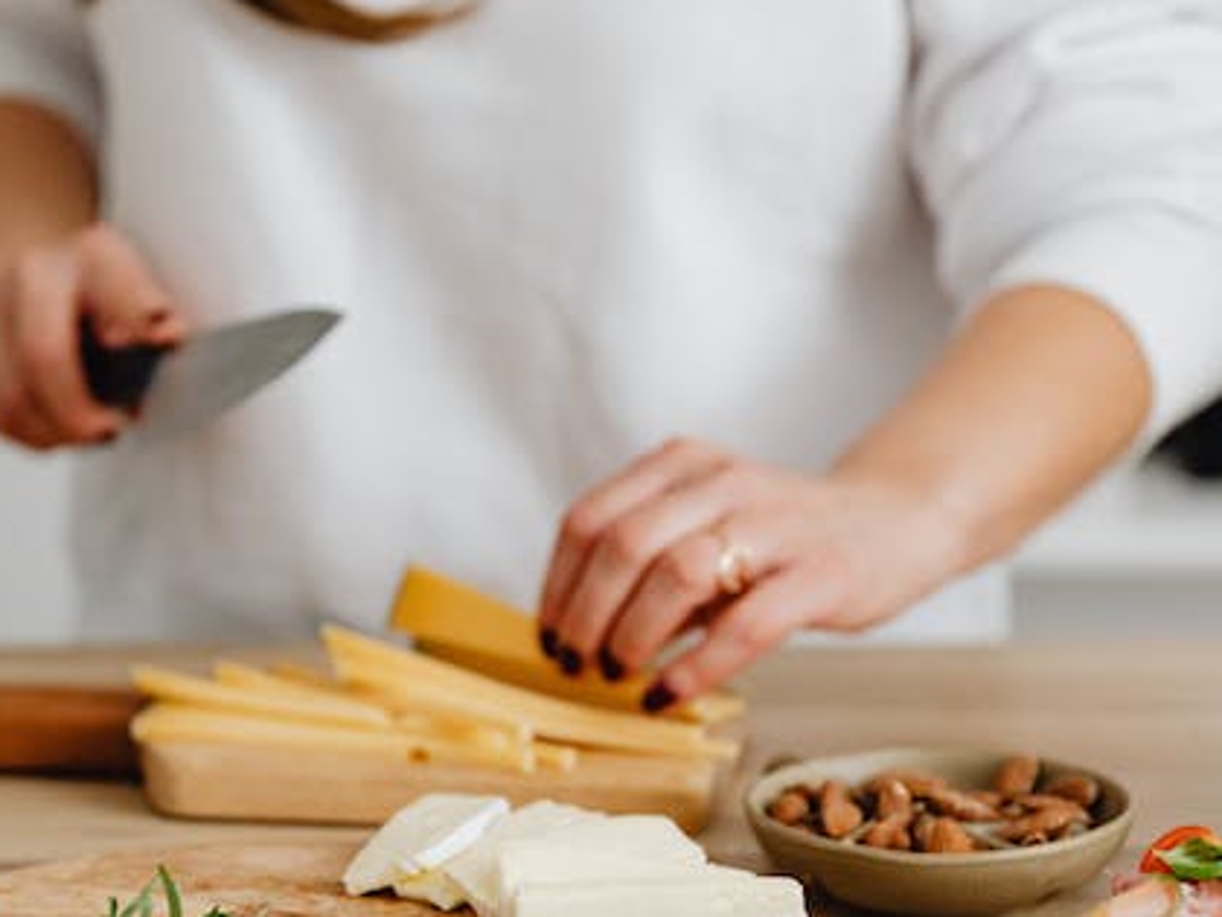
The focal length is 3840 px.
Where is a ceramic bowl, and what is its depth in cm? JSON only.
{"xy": [935, 868], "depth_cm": 124.7}
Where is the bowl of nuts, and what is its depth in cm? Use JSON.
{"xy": [938, 828], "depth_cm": 127.4}
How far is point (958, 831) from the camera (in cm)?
127.4
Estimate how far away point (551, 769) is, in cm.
142.9
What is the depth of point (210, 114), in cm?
171.2
